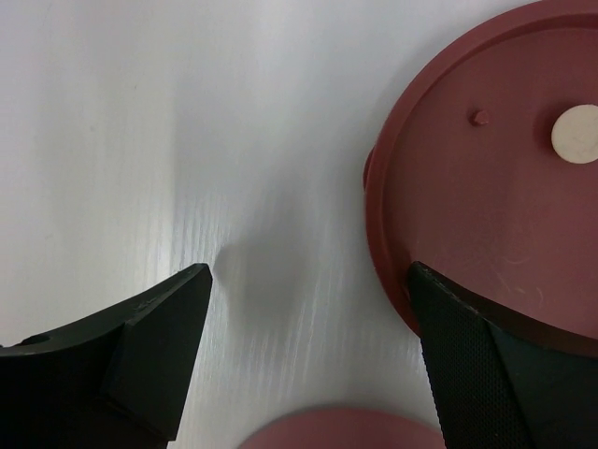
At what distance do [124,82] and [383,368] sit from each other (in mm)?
162

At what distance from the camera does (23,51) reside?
15.1cm

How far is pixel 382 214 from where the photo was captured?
0.143 meters

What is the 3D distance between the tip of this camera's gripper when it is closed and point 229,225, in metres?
0.038

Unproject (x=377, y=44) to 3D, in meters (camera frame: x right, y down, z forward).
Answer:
(0.028, -0.069, 0.140)

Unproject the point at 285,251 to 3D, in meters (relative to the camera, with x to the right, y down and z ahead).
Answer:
(-0.008, 0.011, 0.153)

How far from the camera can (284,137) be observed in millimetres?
147

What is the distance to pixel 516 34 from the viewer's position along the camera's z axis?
0.129 m

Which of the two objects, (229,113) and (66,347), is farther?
(229,113)

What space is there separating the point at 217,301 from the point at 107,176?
71 millimetres

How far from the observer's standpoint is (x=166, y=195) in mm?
154

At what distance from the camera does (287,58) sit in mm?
143

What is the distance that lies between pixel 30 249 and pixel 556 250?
224 millimetres

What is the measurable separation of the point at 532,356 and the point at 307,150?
10.5cm

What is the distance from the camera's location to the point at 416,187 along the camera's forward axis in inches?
5.62

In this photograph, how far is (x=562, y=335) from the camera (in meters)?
0.078

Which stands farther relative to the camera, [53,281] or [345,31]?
[53,281]

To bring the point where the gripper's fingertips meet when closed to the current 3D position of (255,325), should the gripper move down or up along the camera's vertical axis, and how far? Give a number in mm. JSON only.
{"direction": "down", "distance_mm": 24}

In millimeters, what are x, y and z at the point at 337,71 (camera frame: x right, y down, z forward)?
(13, -60, 142)

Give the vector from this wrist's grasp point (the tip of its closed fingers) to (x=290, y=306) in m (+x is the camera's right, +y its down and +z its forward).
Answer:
(-0.007, 0.016, 0.007)

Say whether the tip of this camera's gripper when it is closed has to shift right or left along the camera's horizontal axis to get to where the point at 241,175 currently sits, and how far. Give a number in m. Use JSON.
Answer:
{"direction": "left", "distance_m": 0.027}

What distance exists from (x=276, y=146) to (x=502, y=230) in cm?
9.6

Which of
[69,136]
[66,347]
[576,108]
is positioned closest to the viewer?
[66,347]

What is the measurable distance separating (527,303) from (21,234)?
22.0 cm

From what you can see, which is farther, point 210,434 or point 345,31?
point 210,434

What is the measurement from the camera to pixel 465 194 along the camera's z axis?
142 mm

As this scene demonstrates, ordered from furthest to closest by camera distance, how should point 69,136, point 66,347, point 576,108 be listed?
point 69,136, point 576,108, point 66,347
